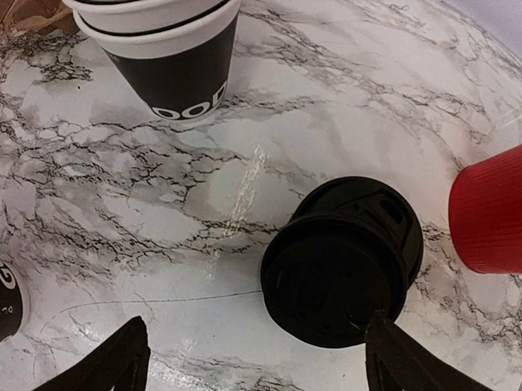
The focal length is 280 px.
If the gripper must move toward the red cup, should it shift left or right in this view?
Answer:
right
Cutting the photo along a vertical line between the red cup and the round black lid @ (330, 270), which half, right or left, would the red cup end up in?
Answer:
right
